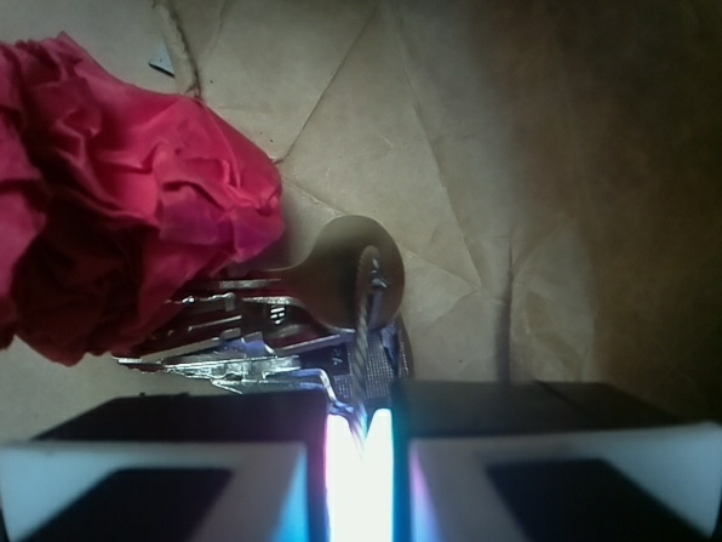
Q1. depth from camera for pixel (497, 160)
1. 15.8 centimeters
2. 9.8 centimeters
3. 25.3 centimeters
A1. 2

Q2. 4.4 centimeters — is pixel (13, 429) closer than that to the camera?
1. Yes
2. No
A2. 2

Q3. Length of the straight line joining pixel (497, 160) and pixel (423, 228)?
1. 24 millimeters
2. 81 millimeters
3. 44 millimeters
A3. 1

